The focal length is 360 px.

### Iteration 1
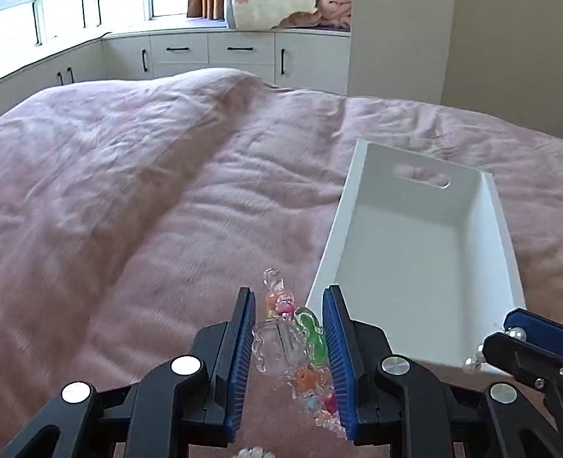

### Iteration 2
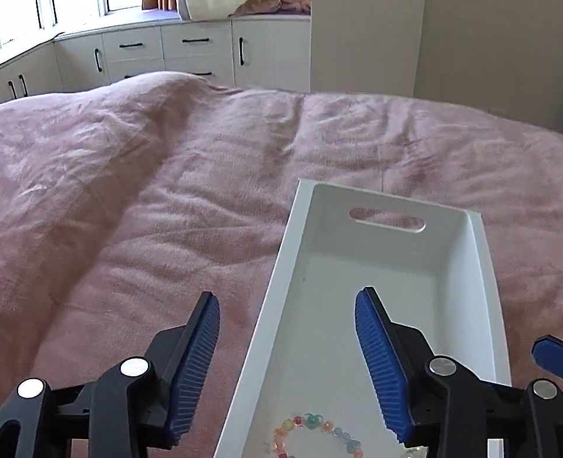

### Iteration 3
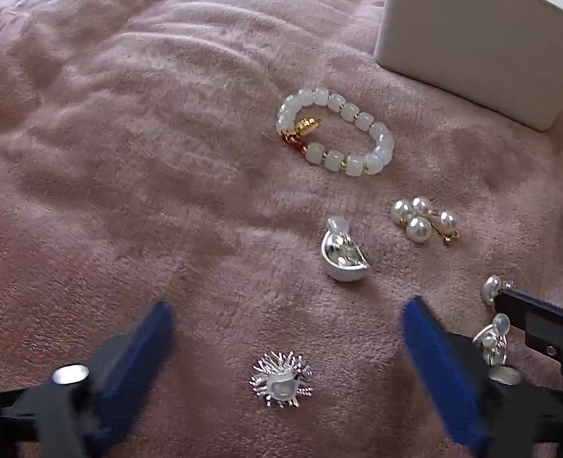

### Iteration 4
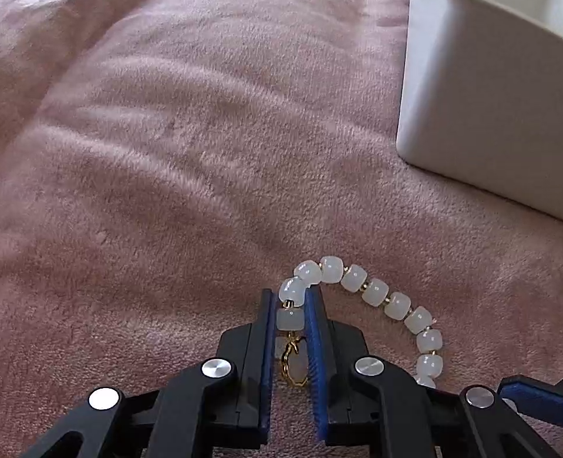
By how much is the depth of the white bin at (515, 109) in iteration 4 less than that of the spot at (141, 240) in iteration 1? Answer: 28.8 cm.
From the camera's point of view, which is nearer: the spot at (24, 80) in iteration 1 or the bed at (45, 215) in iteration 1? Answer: The bed at (45, 215) in iteration 1.
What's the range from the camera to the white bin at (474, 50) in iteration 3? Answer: Around 20.1 cm.
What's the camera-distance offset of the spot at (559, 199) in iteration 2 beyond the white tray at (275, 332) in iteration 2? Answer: Around 23.7 cm.
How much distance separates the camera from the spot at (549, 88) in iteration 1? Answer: Around 110.9 cm.
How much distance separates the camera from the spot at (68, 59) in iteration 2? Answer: Around 156.6 cm.
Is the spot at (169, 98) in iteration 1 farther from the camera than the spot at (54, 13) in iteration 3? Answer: Yes.
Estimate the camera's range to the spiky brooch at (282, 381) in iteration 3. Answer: Around 11.4 cm.
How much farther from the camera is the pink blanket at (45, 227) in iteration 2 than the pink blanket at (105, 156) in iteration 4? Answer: 21.5 cm.
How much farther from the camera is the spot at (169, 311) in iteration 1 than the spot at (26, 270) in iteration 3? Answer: 21.3 cm.
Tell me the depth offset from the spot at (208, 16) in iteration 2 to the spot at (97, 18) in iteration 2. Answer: Around 43.5 cm.
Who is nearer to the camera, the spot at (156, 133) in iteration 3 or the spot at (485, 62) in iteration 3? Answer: The spot at (156, 133) in iteration 3.
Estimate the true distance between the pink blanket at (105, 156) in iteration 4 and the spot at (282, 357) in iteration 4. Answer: Around 11.5 cm.
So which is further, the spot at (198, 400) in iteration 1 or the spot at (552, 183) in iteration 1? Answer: The spot at (552, 183) in iteration 1.
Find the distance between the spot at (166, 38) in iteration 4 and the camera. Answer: Around 20.3 cm.
